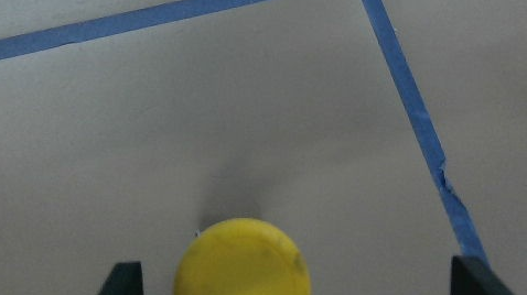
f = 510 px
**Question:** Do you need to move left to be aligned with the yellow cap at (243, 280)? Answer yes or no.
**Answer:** yes

